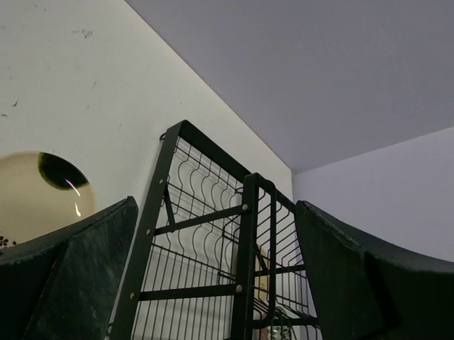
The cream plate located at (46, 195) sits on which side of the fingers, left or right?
Pretty sure it's left.
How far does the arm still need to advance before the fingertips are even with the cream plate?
Approximately 135 millimetres.
